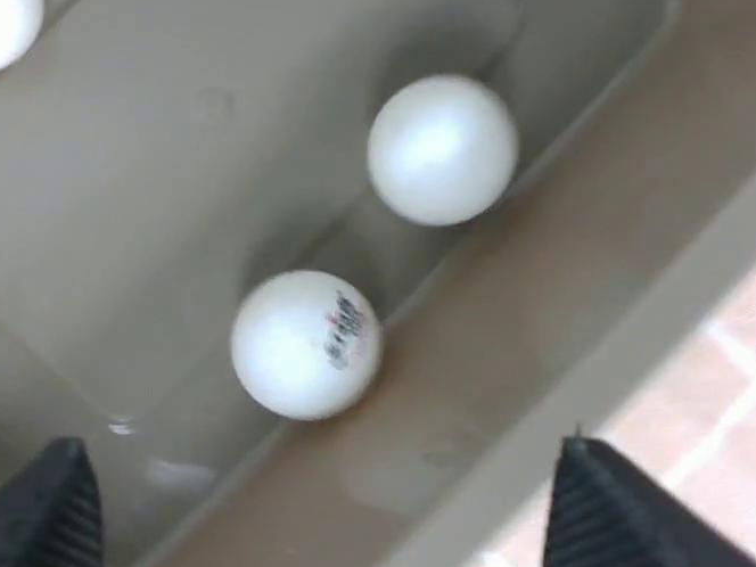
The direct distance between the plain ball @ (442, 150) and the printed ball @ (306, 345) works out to 0.061 m.
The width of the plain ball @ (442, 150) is 0.040 m.
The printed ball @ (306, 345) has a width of 0.040 m.
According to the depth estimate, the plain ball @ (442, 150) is 0.265 m from the camera.
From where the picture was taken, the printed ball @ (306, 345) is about 0.263 m away.
